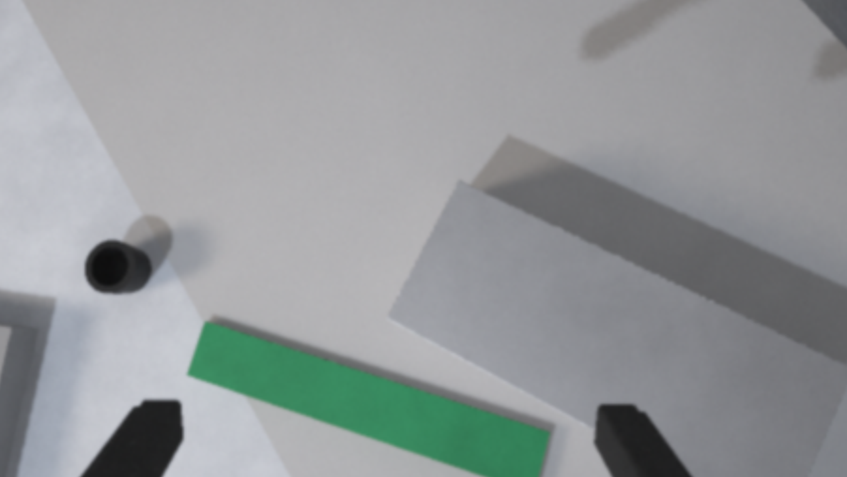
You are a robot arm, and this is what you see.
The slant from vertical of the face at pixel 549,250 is 90°.
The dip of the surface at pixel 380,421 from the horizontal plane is 0°.
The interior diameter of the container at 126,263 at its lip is 2 centimeters.
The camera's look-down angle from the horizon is 80°.
